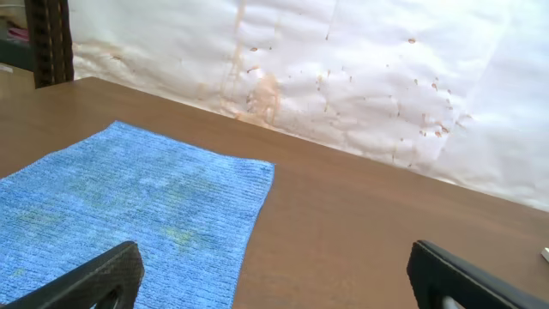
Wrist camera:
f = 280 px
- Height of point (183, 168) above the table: 0 millimetres
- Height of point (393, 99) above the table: 135 millimetres
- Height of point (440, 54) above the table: 235 millimetres
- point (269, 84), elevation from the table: 94 millimetres
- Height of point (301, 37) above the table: 200 millimetres
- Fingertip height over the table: 174 millimetres
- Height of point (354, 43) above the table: 214 millimetres
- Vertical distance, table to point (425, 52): 232 millimetres
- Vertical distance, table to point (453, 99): 166 millimetres
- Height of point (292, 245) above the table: 0 millimetres
